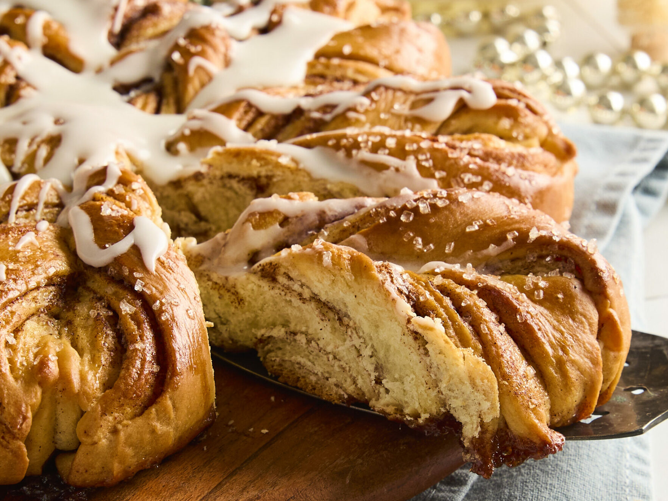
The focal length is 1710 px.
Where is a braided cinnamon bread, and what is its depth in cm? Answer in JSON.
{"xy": [424, 314], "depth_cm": 44.4}
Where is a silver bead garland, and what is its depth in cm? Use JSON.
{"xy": [594, 77], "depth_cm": 66.4}
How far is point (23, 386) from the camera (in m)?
0.43
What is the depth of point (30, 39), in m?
0.55
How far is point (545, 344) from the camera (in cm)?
44.2
